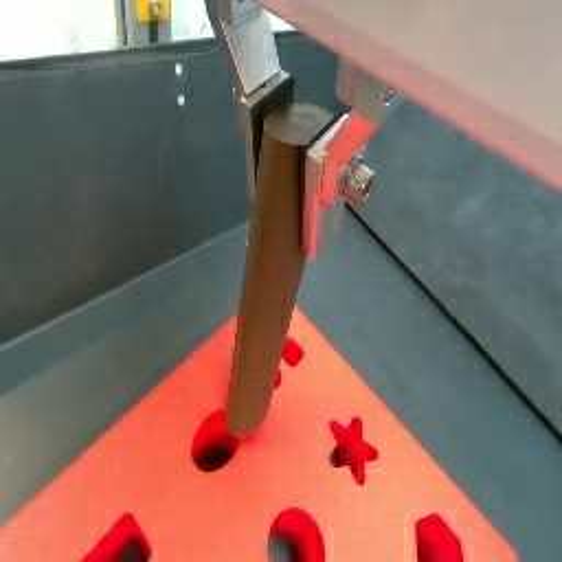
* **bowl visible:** No
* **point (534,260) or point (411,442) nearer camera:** Point (411,442)
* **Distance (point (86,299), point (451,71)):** 31.3 cm
